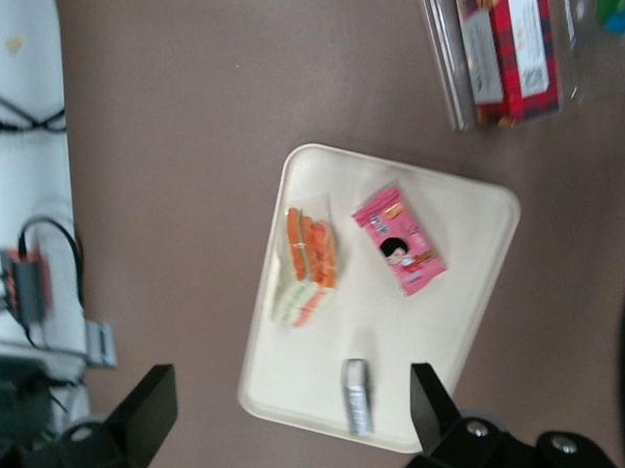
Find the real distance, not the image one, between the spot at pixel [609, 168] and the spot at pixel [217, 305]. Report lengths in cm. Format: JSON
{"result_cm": 48.0}
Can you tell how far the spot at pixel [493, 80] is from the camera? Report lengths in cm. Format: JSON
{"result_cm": 32.1}
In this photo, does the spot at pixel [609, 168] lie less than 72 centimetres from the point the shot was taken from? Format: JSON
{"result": true}
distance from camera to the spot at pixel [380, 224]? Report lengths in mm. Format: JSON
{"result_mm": 428}
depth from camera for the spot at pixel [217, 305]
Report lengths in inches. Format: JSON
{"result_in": 20.4}
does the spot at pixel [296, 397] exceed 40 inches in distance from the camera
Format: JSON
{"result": false}
